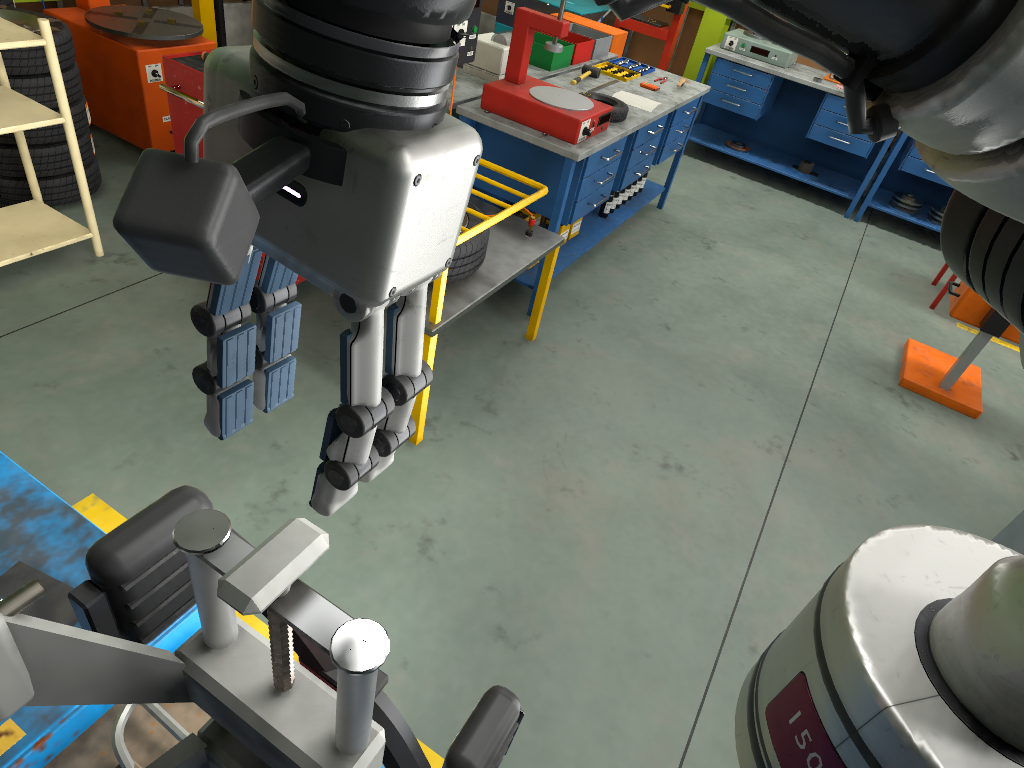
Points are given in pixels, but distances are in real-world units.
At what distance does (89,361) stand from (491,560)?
5.639ft

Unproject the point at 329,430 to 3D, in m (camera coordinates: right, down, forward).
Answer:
(-0.076, 0.019, 0.268)

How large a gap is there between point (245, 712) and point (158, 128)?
4.076 metres

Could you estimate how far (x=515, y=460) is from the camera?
2501 millimetres

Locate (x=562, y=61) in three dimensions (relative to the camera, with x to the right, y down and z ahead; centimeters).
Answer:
(29.4, -187.7, 376.7)

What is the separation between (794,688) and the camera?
0.652m

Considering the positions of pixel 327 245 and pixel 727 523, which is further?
pixel 727 523

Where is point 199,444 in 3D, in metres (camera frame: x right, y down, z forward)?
(-1.096, 0.212, 2.269)

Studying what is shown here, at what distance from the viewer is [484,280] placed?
7.906 feet

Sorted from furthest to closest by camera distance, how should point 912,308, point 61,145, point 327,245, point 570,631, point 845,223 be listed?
point 845,223, point 912,308, point 61,145, point 570,631, point 327,245

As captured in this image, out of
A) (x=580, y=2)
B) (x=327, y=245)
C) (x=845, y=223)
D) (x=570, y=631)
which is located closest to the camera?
(x=327, y=245)

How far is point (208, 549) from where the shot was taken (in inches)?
14.71

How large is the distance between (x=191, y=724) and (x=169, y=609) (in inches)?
16.75

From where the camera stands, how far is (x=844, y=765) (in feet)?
1.902

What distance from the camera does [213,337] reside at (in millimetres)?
283

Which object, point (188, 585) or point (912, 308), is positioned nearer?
point (188, 585)

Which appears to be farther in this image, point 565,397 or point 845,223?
point 845,223

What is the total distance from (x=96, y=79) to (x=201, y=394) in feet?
7.955

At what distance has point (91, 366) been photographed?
2.455 metres

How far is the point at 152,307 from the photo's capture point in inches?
109.68

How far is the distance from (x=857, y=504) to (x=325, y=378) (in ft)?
7.403

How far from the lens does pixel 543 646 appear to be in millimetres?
1936

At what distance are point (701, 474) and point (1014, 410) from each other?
213.0 centimetres
